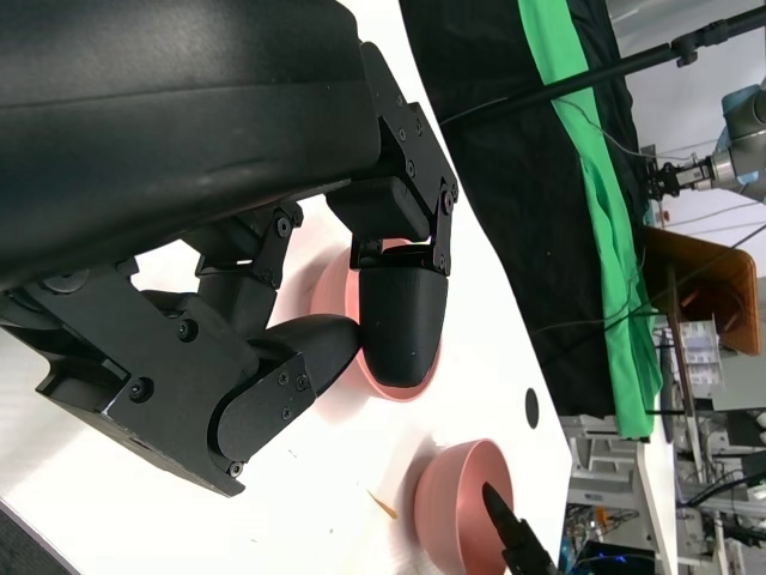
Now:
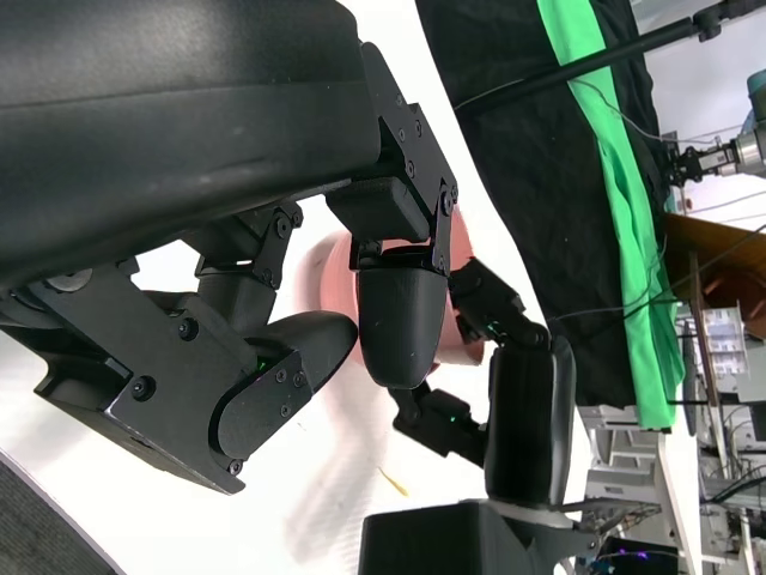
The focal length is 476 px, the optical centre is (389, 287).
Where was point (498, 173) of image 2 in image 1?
[483, 187]
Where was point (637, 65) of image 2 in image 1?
[618, 83]
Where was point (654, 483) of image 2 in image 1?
[632, 490]
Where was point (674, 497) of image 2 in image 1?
[651, 503]
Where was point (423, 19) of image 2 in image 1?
[410, 37]
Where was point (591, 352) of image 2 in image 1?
[573, 363]
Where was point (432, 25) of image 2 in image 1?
[419, 42]
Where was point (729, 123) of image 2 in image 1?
[704, 139]
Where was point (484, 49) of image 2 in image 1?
[470, 67]
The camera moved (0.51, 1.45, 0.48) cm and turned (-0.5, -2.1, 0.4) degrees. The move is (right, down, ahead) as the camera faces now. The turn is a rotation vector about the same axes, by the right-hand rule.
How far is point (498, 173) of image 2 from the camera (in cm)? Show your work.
Match in image 1: (483, 187)
Lens distortion: small
Without the rotation = (483, 187) rotated by (0.5, 2.1, -0.4) degrees = (501, 181)
Parallax in y = 181 − 173 = 8 px, too small to triangulate
Estimated depth ≈ 87.9 cm
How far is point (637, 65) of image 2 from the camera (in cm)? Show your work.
Match in image 1: (618, 83)
Lens distortion: small
Without the rotation = (618, 83) rotated by (0.5, 2.1, -0.4) degrees = (639, 73)
Parallax in y = 73 − 65 = 8 px, too small to triangulate
Estimated depth ≈ 101.7 cm
